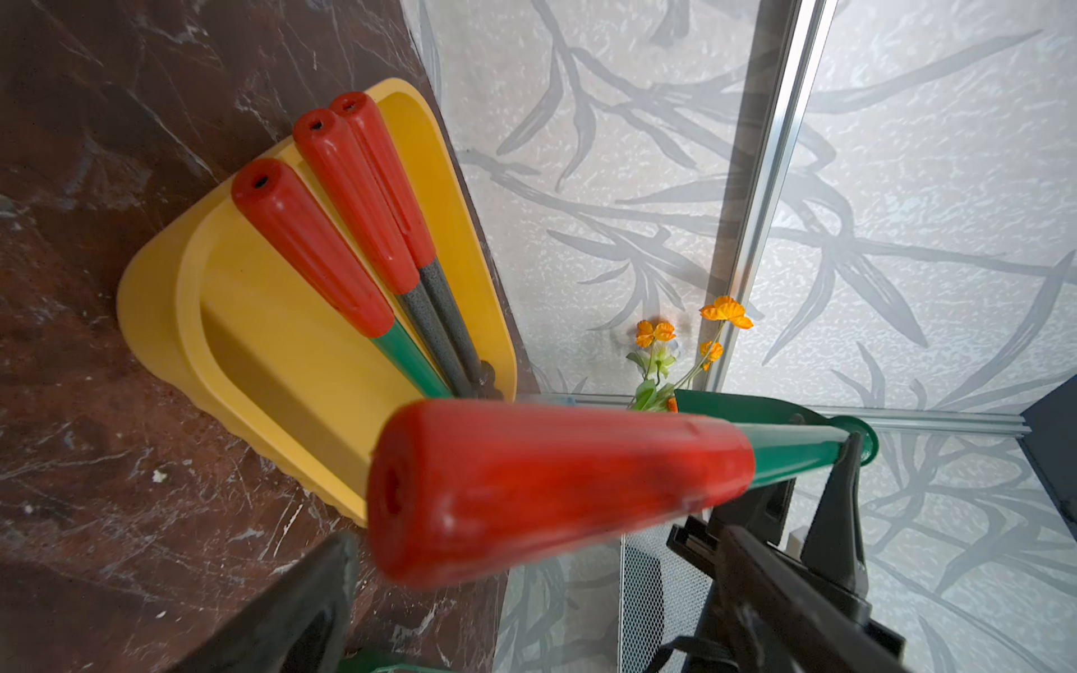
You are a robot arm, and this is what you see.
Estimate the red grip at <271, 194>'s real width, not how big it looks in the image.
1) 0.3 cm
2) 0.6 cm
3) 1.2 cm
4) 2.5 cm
4
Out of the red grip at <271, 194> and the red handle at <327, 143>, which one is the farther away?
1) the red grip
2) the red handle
2
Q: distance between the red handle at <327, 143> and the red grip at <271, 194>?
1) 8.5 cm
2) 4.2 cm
2
